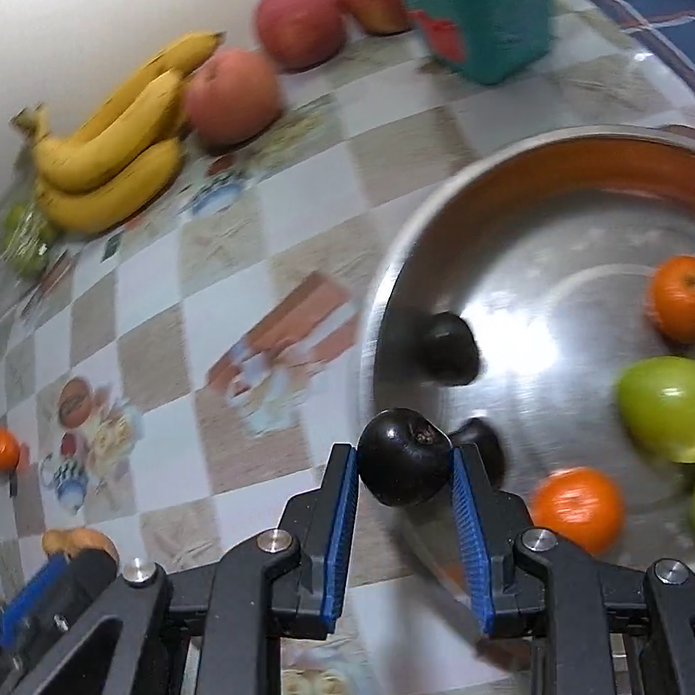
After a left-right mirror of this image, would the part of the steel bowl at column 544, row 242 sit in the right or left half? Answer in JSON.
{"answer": "left"}
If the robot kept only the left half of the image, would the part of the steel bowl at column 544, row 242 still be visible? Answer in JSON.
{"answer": "no"}
